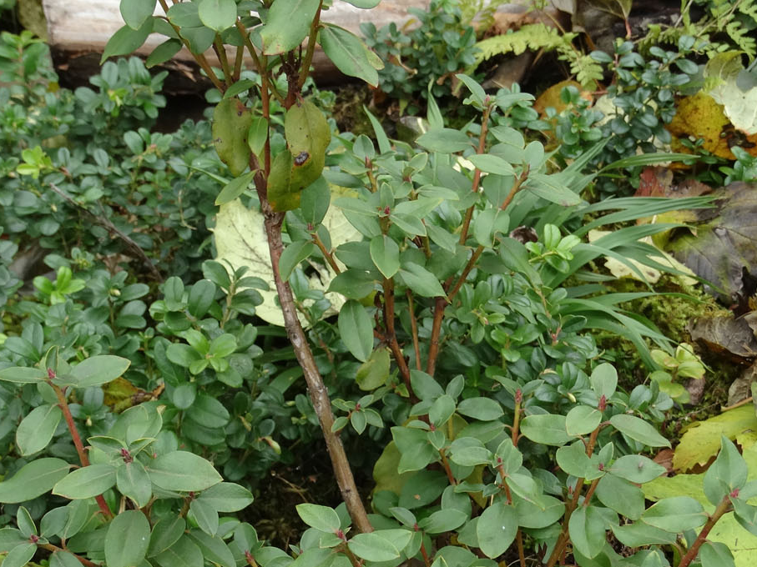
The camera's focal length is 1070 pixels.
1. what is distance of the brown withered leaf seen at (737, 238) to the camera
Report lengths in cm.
74.2 cm
